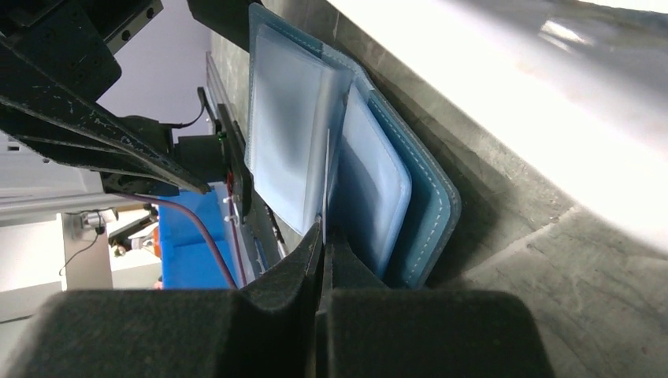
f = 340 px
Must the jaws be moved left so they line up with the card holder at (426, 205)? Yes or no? no
